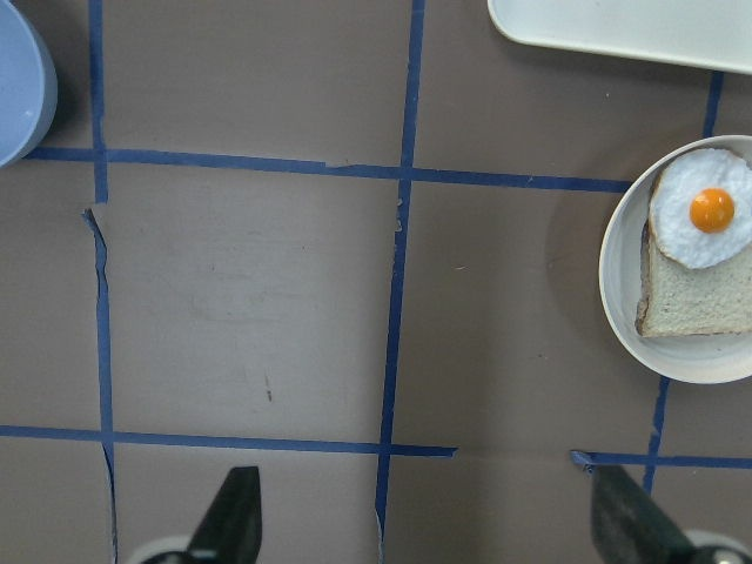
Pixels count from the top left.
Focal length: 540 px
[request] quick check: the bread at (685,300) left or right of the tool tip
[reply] right
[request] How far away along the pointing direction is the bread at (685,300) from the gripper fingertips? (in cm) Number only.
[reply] 28.6
